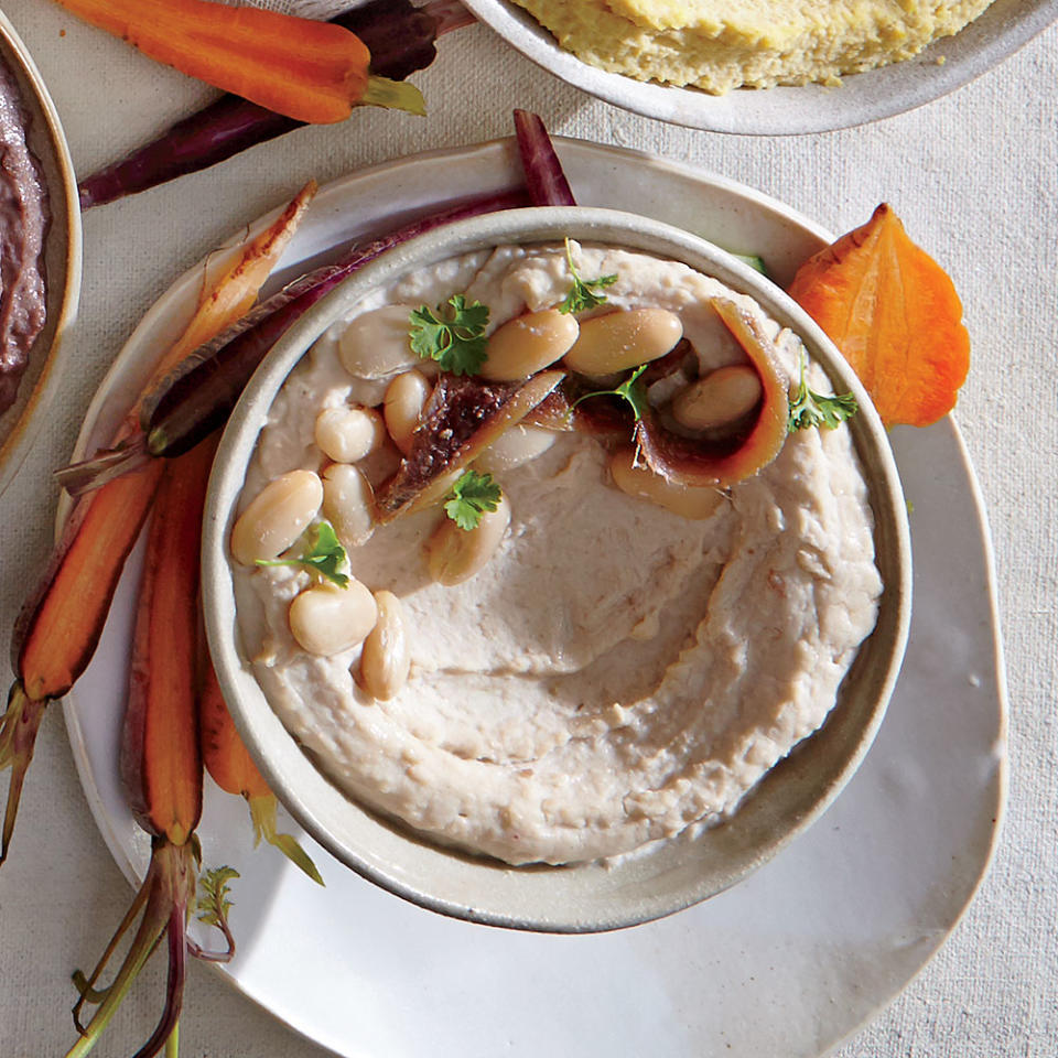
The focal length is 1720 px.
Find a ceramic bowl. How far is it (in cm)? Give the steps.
Position in the image: (583, 881)
Edge pixels: (462, 225), (627, 925)
Span in the image = sqrt((627 - 462)**2 + (925 - 225)**2) = 719 px
True span ~ 13.1 cm
Depth = focal length * true span / span in the image = 1720 * 13.1 / 719 = 31.3 cm
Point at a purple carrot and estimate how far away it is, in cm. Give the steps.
Position in the image: (244, 354)
Edge pixels: (68, 489), (521, 192)
Span in the image = sqrt((521 - 68)**2 + (489 - 192)**2) = 542 px
True span ~ 10.1 cm
Depth = focal length * true span / span in the image = 1720 * 10.1 / 542 = 32.1 cm
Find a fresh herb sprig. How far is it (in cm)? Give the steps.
Position in the image: (320, 557)
Edge pixels: (257, 560), (345, 556)
Span in the image = sqrt((345 - 257)**2 + (560 - 556)**2) = 88 px
True span ~ 1.5 cm
Depth = focal length * true span / span in the image = 1720 * 1.5 / 88 = 29.3 cm
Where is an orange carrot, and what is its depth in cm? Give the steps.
Position in the image: (240, 770)
Edge pixels: (205, 654), (320, 883)
Span in the image = sqrt((320 - 205)**2 + (883 - 654)**2) = 256 px
True span ~ 5.0 cm
Depth = focal length * true span / span in the image = 1720 * 5.0 / 256 = 33.6 cm
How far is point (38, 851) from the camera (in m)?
0.356
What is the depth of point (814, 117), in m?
0.322
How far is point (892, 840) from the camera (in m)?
0.359
